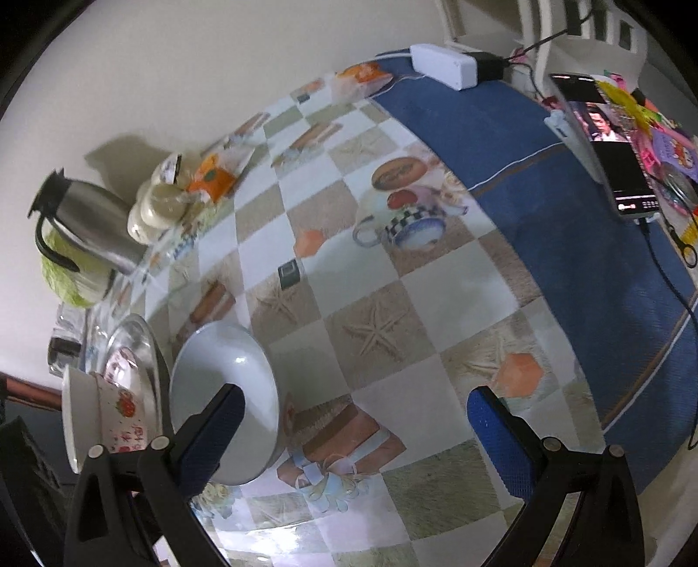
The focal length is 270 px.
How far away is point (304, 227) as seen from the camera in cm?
24.0

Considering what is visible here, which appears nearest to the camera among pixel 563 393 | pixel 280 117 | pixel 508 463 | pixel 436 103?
pixel 508 463

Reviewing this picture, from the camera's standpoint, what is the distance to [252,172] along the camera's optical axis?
309mm

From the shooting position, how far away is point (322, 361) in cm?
19.6

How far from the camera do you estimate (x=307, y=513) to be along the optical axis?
0.16m

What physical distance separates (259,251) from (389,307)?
146 millimetres

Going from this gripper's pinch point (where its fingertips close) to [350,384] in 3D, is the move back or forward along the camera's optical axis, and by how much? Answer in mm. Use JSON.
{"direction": "forward", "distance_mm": 54}

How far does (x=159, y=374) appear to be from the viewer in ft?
0.58

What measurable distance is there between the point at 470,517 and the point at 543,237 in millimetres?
207

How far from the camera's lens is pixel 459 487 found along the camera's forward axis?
0.444ft

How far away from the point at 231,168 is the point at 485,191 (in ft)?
1.00

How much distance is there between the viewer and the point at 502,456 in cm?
7.3

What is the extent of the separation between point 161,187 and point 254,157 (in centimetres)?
16.3

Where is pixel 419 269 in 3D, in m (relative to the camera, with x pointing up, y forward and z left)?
(0.028, 0.190, -0.048)

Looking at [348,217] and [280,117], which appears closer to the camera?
[348,217]

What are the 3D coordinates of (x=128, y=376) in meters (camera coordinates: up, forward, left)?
(-0.083, 0.233, 0.274)

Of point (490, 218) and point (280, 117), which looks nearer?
point (490, 218)

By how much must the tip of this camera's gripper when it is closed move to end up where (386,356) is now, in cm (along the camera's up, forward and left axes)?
(0.3, 5.1, -2.1)

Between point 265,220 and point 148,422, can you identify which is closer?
point 148,422

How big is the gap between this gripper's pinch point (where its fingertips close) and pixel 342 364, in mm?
61

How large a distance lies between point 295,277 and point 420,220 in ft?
0.38

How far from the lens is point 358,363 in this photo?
0.19 m

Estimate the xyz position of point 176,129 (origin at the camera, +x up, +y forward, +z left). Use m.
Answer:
(0.326, 0.327, 0.324)

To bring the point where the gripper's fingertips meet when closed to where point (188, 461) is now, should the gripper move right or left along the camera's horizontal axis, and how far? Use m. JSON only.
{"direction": "left", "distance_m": 0.052}

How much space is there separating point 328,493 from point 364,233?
20.5cm

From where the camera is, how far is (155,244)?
1.204 ft

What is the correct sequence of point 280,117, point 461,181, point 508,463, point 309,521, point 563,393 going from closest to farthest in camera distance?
point 508,463 → point 563,393 → point 309,521 → point 461,181 → point 280,117
